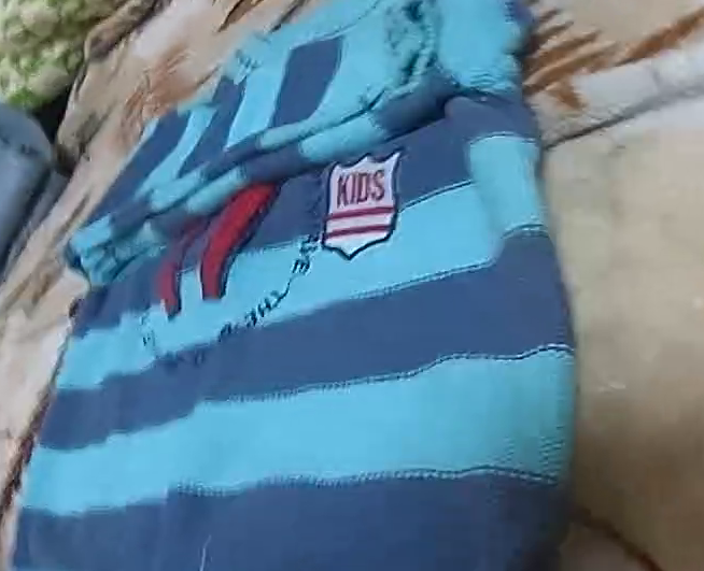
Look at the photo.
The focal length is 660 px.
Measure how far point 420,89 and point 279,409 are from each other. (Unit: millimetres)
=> ~125 mm
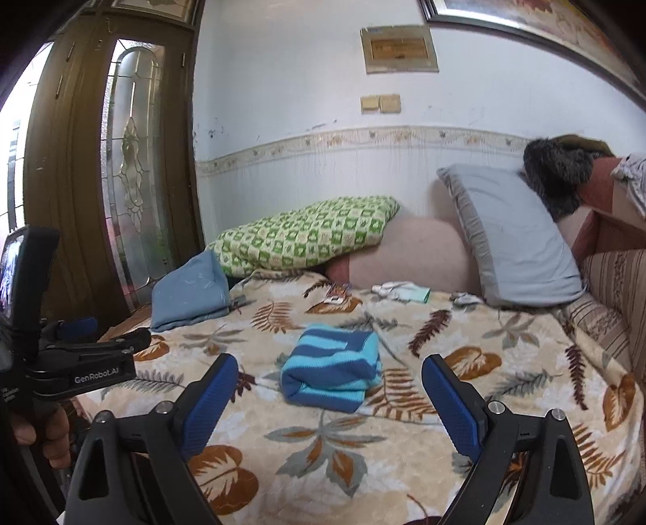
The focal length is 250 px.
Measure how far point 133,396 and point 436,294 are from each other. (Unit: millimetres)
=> ~833 mm
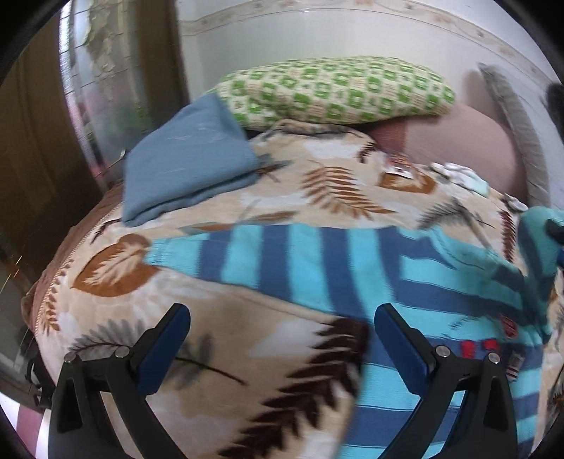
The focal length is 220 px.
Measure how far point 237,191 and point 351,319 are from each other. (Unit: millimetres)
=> ~269 mm
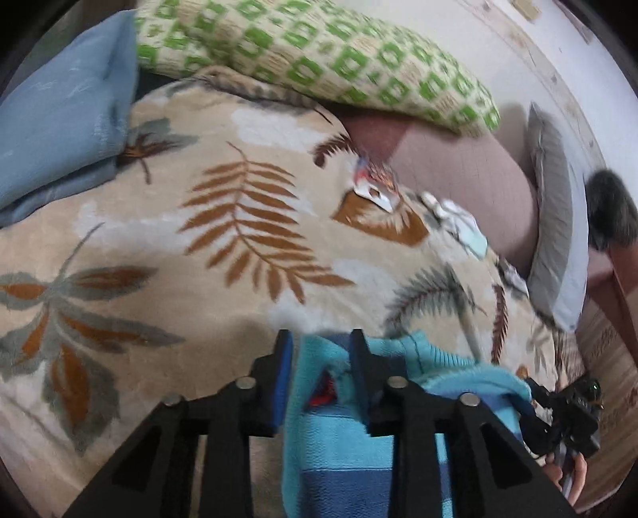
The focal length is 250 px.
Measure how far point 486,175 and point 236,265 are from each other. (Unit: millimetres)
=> ~479 mm
